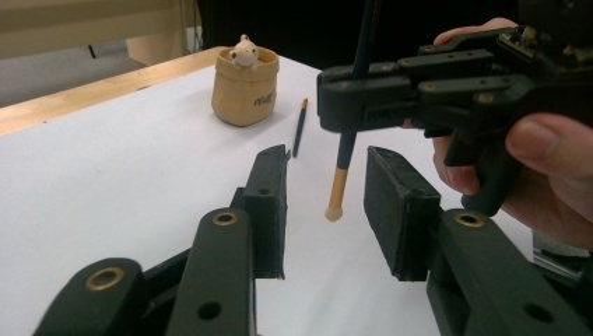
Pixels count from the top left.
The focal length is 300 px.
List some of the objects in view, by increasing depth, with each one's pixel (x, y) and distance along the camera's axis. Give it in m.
1. small white plush toy: [245, 53], 0.321 m
2. tan fabric pot: [241, 95], 0.355 m

